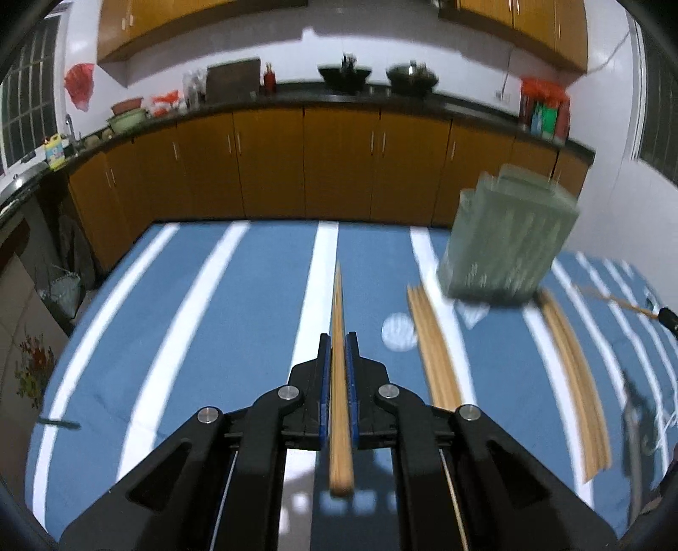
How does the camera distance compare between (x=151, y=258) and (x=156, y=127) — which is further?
(x=156, y=127)

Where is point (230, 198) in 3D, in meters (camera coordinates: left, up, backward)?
(0.643, 0.458, -1.427)

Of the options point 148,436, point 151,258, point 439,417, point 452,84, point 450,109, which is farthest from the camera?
point 452,84

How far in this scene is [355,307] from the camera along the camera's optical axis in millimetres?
263

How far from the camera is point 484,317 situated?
0.26 metres

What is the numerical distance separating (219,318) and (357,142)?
122.0 cm

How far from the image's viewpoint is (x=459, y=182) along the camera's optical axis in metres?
1.31

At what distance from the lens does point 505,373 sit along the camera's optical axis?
0.664ft

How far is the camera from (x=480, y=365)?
0.693 feet

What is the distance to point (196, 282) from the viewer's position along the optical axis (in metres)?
0.28

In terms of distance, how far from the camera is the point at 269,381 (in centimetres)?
19.7

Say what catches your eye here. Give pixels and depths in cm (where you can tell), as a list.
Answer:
- green perforated utensil holder [509, 242]: 21.4 cm
- wooden chopstick [339, 373]

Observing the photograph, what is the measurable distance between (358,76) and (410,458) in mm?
1552

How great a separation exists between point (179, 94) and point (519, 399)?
7.782ft

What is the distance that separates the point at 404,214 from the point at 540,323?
1.31m

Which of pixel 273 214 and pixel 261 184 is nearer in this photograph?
pixel 261 184

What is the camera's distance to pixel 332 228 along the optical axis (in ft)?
1.20

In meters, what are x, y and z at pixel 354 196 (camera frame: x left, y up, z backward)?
(-0.094, 0.439, -1.417)
